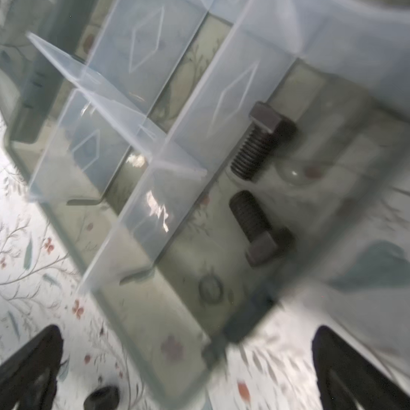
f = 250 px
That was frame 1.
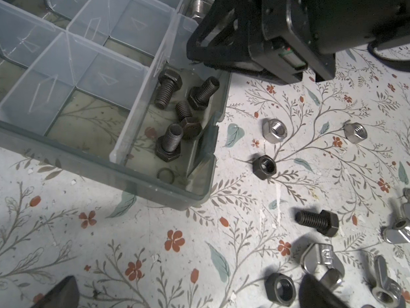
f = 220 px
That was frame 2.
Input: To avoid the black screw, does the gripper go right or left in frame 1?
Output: left
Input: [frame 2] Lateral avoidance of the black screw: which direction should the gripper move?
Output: left
